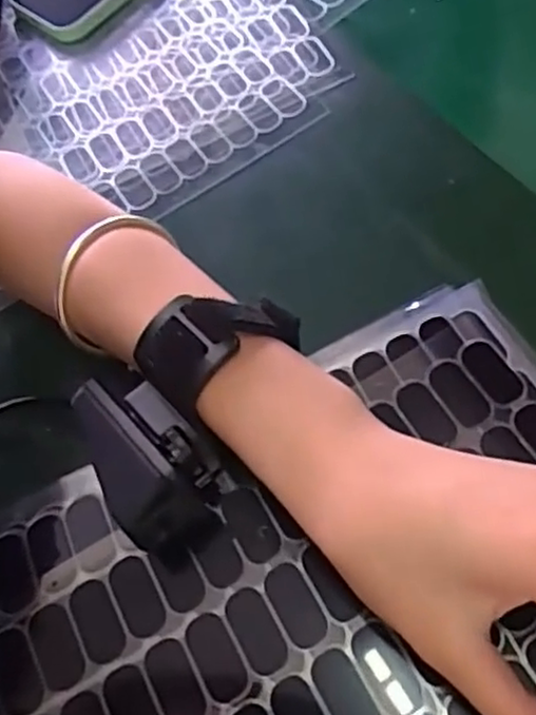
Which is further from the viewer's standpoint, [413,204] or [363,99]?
[363,99]

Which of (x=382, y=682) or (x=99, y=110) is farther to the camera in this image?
(x=99, y=110)

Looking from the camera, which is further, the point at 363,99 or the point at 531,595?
the point at 363,99

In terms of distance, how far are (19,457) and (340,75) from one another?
265 mm

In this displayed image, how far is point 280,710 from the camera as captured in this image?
26.5cm

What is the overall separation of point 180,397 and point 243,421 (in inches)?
1.33

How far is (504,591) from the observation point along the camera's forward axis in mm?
209

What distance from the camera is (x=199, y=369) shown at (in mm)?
263

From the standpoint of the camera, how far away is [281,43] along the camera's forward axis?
430 mm

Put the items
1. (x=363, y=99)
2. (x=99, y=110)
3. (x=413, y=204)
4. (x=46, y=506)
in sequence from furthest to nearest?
(x=99, y=110)
(x=363, y=99)
(x=413, y=204)
(x=46, y=506)

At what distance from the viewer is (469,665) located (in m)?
0.22

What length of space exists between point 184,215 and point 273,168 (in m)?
0.06

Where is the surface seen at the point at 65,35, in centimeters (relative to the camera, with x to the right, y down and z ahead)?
(-13.0, -20.8, 46.6)

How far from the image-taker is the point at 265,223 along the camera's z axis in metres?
0.38

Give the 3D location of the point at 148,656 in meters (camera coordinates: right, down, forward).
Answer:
(-0.043, 0.108, 0.279)

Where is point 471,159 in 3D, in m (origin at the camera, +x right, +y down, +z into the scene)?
(0.104, -0.102, 0.364)

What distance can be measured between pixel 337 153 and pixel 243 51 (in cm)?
10.4

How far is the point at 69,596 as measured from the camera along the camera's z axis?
294 millimetres

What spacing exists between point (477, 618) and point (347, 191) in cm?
22.3

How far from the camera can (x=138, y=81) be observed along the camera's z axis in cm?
43.9

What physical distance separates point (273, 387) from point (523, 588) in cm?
10.3

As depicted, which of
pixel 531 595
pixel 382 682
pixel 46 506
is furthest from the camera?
pixel 46 506

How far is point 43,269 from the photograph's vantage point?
33.1 cm
